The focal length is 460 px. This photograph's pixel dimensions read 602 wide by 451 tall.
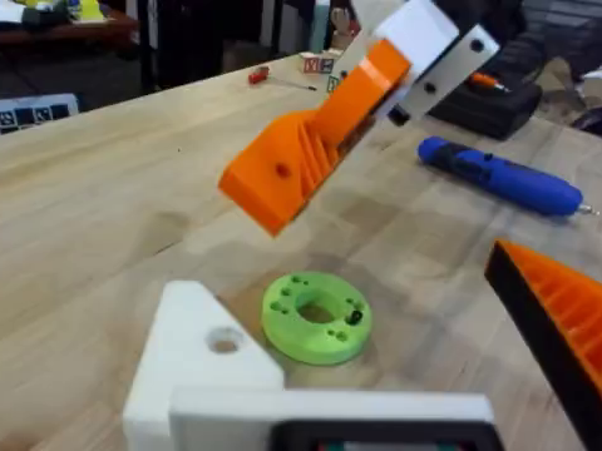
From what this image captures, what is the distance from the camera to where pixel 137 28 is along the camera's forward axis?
145.9 cm

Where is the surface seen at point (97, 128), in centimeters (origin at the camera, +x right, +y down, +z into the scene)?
(-27.6, -13.2, 60.8)

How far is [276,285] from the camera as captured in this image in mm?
381

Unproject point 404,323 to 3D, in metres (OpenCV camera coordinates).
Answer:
(0.089, 0.085, 0.396)

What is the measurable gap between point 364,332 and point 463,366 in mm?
86

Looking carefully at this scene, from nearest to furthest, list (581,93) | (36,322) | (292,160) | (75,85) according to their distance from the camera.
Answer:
(292,160) < (36,322) < (581,93) < (75,85)

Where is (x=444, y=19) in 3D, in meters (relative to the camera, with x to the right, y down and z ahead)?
(0.076, -0.109, 0.247)

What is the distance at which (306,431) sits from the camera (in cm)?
8.4

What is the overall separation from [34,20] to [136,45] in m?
2.38

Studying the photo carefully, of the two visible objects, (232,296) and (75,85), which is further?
(75,85)

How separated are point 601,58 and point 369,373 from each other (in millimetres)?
1540

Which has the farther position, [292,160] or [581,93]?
[581,93]

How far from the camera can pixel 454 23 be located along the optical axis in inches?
10.07

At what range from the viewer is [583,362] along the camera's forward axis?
0.12 meters

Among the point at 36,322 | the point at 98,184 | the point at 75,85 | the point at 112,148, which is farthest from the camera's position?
the point at 75,85

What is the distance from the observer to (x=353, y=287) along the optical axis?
1.292 feet

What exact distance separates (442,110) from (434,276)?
427mm

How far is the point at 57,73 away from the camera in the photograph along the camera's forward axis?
292.1 cm

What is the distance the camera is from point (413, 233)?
0.51 metres

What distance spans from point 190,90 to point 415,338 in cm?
56.7

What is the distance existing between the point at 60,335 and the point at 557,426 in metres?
0.37

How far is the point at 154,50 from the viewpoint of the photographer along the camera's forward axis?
2650 millimetres

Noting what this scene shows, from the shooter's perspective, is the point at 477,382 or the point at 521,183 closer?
the point at 477,382
